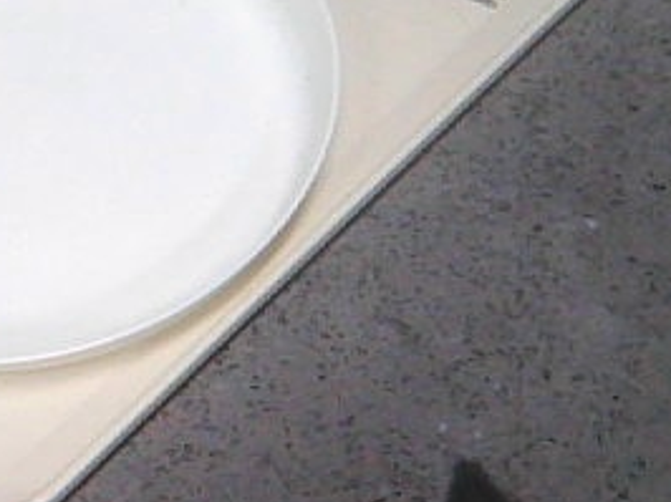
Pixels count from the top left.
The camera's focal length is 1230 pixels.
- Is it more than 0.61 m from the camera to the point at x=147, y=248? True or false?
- False.
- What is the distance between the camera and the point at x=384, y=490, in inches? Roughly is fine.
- About 12 in.
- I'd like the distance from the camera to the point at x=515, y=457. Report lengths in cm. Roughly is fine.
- About 31 cm.
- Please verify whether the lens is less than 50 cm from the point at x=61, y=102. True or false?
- True.
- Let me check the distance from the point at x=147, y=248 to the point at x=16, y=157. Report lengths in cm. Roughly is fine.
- About 5 cm.
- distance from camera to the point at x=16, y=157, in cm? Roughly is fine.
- About 35 cm.
